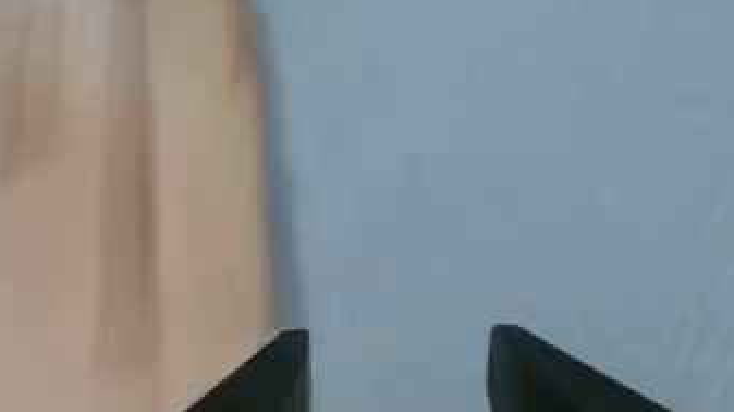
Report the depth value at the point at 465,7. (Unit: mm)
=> 233 mm
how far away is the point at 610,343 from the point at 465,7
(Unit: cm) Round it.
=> 12 cm
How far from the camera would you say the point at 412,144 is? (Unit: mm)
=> 215 mm
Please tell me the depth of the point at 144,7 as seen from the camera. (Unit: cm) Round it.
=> 30 cm
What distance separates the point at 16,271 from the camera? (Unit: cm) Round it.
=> 26 cm
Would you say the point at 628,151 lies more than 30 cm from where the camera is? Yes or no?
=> No
